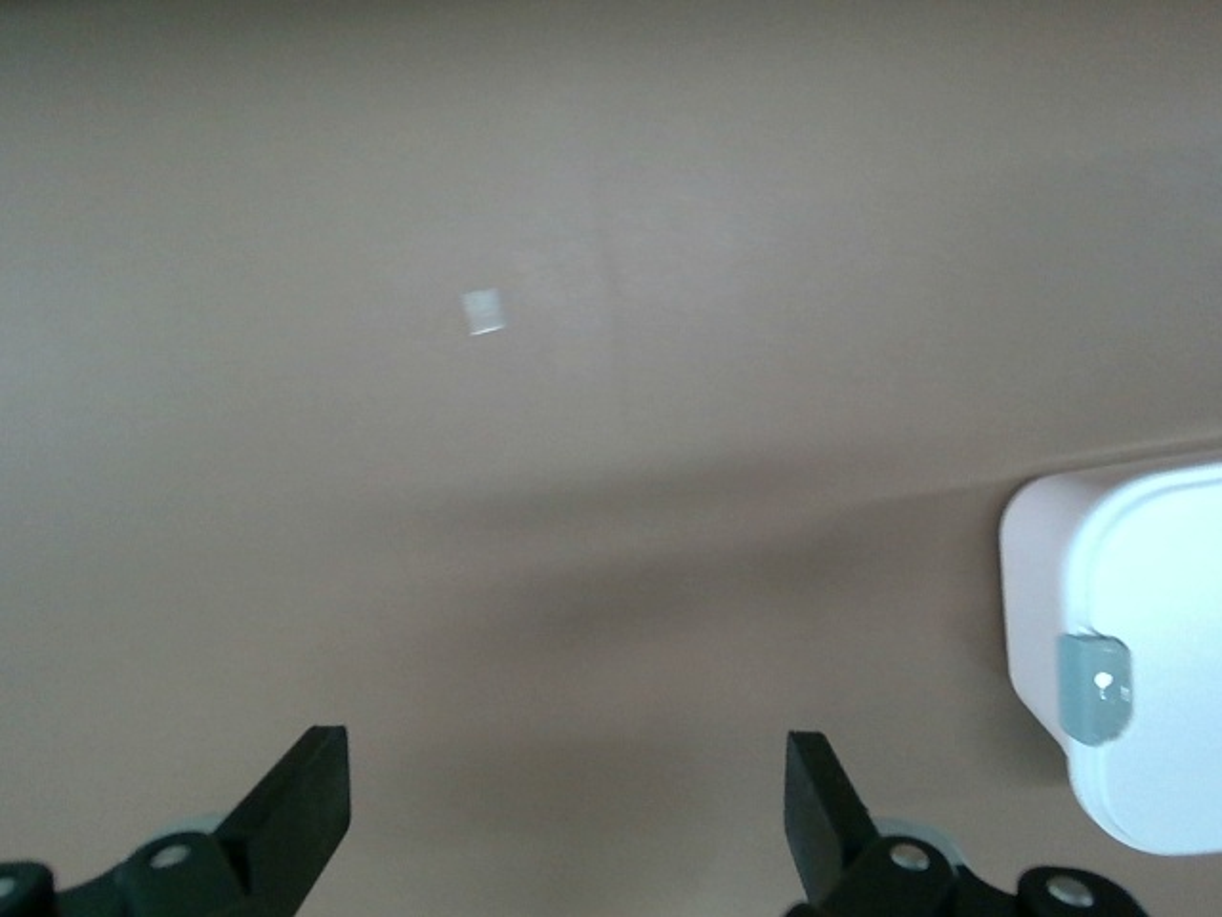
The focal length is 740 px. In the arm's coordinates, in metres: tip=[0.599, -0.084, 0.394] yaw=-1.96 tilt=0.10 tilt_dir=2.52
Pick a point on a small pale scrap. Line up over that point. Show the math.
Small pale scrap: at (485, 316)
Where the gripper would land: (615, 451)
Gap right in the picture ≈ -0.093 m
Gap up in the picture ≈ 0.102 m
Picture right, in the arm's axes = (cos(yaw), sin(yaw)) = (cos(-1.96), sin(-1.96)) = (-0.379, -0.925)
Picture up, in the arm's axes = (-sin(yaw), cos(yaw)) = (0.925, -0.379)
Move = gap right * picture right + gap up * picture up = -0.093 * (-0.379, -0.925) + 0.102 * (0.925, -0.379) = (0.130, 0.047) m
Goal = tip + move = (0.599, -0.084) + (0.130, 0.047) = (0.729, -0.037) m
Length of the move = sqrt(0.130^2 + 0.047^2) = 0.138 m
Lined up to begin with (within 0.02 m)? 0.138 >= 0.02, so no
